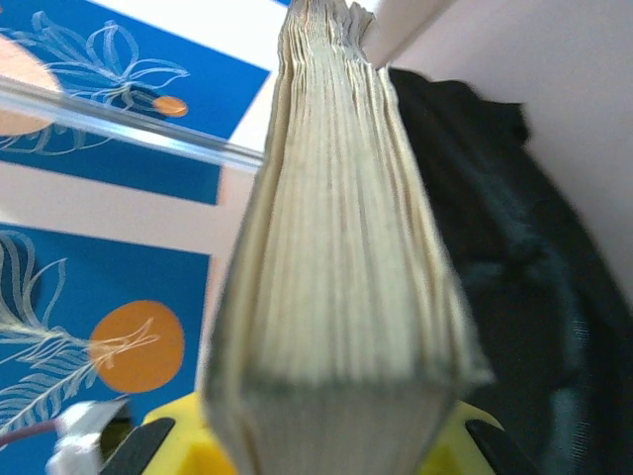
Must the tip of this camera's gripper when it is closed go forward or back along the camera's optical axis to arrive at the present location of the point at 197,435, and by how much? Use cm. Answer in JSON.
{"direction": "back", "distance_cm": 3.4}

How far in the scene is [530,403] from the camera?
0.804 feet

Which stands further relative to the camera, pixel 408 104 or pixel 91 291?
pixel 91 291

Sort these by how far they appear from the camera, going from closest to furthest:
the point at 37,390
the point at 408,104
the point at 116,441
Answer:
1. the point at 116,441
2. the point at 408,104
3. the point at 37,390

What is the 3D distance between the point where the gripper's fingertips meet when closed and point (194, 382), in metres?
0.711

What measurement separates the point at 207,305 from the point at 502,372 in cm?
61.2

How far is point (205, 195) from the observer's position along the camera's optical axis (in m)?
0.832

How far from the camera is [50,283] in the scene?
2.162 feet

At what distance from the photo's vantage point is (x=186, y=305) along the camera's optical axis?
2.474 feet

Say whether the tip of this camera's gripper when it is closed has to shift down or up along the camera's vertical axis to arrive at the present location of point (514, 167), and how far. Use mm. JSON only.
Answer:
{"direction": "up", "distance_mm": 82}

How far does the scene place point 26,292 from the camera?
639mm

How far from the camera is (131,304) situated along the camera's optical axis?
0.709 metres

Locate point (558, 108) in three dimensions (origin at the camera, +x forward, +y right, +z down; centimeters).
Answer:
(31.5, 20.1, -10.5)

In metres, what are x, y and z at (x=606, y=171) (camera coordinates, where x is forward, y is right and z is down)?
(0.274, 0.209, -0.046)

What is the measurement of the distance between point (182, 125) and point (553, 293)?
74.9cm

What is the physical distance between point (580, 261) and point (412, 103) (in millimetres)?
185

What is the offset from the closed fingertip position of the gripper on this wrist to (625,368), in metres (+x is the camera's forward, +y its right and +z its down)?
(0.103, 0.159, 0.034)

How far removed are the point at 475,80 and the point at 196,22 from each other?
0.401 m

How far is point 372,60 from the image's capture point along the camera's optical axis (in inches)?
23.73

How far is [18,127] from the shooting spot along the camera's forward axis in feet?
2.282

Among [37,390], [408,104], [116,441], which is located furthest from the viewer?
[37,390]

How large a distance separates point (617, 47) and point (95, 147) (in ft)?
2.633

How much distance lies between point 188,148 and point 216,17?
332 millimetres

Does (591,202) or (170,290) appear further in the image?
(170,290)

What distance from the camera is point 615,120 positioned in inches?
10.80

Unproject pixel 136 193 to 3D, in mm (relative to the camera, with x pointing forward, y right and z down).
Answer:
(767, -351, -84)
